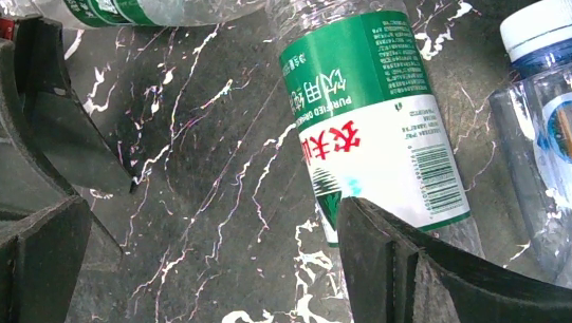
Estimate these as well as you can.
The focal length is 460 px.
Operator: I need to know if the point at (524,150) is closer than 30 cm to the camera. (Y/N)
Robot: Y
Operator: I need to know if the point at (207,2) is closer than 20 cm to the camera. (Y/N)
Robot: N
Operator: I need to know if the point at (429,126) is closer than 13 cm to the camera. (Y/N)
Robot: N
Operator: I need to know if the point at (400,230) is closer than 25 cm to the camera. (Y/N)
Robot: Y
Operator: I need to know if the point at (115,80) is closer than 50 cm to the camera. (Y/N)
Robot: Y
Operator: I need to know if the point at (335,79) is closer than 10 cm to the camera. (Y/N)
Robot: N
